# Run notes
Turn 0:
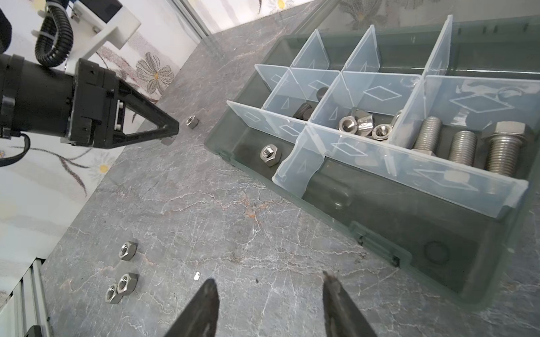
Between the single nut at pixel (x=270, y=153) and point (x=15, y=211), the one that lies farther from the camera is point (x=15, y=211).
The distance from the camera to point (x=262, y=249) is 24.2 cm.
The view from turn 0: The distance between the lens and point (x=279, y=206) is 25.6 cm.
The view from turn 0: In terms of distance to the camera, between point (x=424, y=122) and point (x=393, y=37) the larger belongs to point (x=393, y=37).
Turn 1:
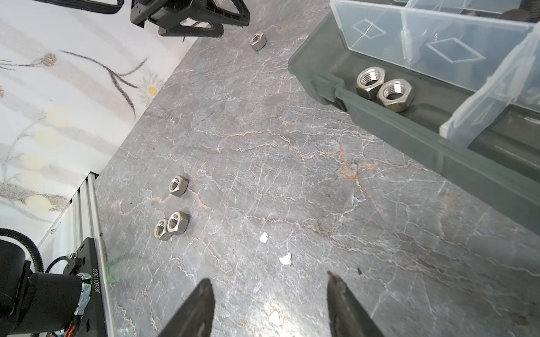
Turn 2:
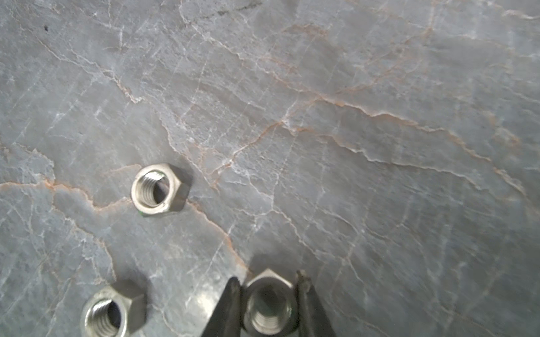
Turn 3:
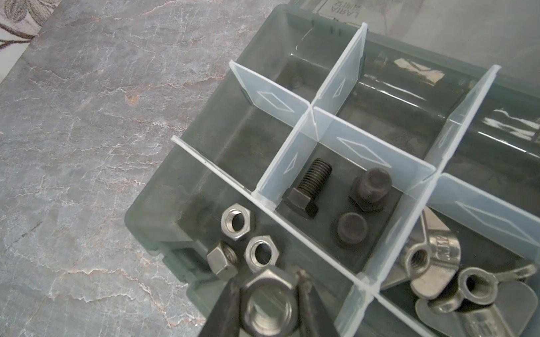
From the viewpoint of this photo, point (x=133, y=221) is 15.6 cm away.
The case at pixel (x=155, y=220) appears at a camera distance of 17.4 cm.
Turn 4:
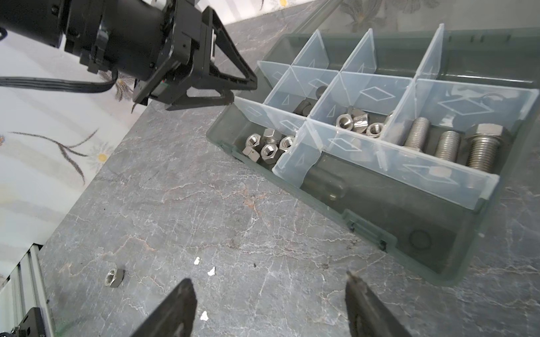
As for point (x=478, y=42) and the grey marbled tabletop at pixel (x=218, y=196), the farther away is the grey marbled tabletop at pixel (x=218, y=196).
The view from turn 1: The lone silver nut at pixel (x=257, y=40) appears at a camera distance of 34.1 cm.
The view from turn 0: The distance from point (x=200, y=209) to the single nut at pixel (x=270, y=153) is 12.8 cm.
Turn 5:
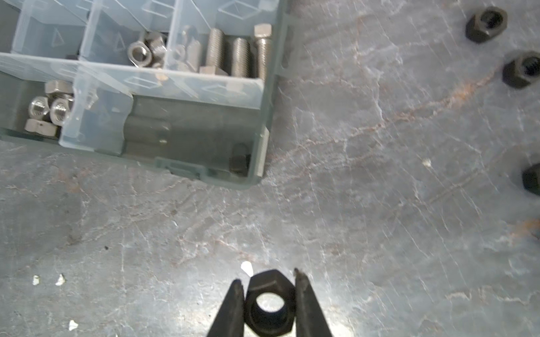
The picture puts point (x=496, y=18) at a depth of 16.6 cm.
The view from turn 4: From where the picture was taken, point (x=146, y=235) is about 35.7 cm away.
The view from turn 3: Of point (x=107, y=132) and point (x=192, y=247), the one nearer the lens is point (x=192, y=247).
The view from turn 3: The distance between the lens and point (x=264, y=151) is 19.5 cm.
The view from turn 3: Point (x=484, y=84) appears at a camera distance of 11.3 cm.
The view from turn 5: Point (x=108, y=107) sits 19.7 cm from the camera.
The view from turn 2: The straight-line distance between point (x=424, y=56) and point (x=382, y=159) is 5.8 cm.
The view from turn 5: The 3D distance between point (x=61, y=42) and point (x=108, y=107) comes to 9.0 cm.
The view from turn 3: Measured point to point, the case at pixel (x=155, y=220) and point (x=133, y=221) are 1.9 cm apart.
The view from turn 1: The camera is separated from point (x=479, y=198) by 13.2 cm.
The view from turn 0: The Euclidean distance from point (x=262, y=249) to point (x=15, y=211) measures 61.5 cm.
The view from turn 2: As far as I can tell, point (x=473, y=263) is 9.9 cm from the camera.
